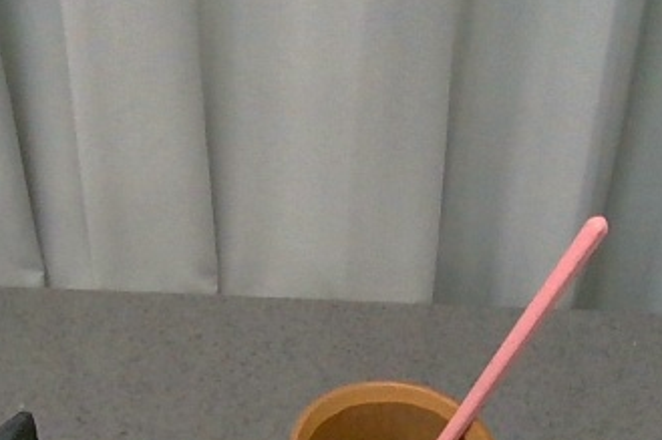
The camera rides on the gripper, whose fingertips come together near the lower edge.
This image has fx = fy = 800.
* **distance, fingertips to the pink chopstick at [592, 234]:** 22.6 cm
